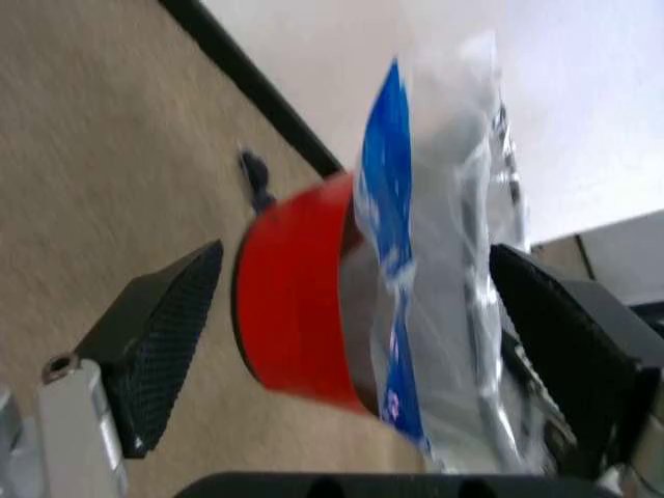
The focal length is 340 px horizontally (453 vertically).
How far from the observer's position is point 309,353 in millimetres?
303

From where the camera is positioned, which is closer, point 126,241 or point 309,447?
point 126,241

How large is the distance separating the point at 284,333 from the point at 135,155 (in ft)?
0.91

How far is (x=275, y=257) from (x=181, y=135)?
10.00 inches

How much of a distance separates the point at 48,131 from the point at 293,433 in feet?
1.43

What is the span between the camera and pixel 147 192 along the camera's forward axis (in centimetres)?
43.0

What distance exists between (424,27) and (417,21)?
12 mm

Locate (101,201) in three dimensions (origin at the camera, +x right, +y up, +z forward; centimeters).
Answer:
(-26.6, 4.6, 38.9)

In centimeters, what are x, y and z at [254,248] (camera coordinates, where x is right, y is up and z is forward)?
(-7.8, 0.5, 35.4)

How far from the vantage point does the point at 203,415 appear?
0.44m

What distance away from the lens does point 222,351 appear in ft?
1.55

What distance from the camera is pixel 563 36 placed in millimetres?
432

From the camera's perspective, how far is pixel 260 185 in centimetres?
55.6

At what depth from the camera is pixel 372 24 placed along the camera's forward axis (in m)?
0.46

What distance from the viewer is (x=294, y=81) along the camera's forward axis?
0.54m

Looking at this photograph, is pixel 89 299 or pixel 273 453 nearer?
pixel 89 299

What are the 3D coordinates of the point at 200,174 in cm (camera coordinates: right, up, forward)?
(-18.7, 8.7, 48.8)

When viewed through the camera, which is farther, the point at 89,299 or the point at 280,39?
the point at 280,39

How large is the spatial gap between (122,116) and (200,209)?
4.99 inches

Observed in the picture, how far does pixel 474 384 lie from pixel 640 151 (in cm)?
56.3

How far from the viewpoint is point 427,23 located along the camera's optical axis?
446 mm
